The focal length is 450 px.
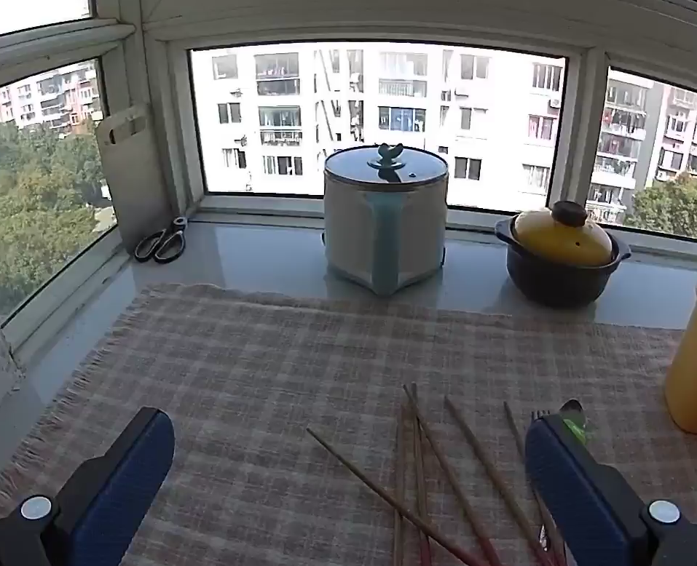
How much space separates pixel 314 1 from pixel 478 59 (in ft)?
0.86

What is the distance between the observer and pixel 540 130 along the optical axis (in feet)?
2.15

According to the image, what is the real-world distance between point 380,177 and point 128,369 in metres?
0.38

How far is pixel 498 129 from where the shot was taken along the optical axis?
2.199ft

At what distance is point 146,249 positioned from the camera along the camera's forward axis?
703mm

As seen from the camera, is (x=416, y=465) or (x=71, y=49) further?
(x=71, y=49)

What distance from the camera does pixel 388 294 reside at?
56.6 centimetres

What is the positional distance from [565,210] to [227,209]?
0.57 m

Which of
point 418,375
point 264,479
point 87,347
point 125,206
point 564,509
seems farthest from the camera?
point 125,206

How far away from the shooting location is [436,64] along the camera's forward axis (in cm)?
63.2

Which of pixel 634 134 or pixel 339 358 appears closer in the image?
pixel 339 358

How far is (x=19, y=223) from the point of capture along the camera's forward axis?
51.0 centimetres

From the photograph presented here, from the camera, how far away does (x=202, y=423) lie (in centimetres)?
41.1

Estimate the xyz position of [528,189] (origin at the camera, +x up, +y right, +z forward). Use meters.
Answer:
(0.161, 0.308, 0.715)

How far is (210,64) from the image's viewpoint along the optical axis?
27.32 inches

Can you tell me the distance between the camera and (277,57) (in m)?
0.67

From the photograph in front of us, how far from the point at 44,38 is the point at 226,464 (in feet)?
1.86

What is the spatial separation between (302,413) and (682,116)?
0.75m

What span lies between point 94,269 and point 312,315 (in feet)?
1.24

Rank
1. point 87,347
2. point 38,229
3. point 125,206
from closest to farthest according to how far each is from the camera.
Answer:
point 87,347
point 38,229
point 125,206

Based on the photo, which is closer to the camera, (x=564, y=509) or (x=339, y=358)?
(x=564, y=509)

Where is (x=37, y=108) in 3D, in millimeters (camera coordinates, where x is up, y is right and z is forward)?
(256, -451, 502)

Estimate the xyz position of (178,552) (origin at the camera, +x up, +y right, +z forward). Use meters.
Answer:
(-0.215, -0.135, 0.293)
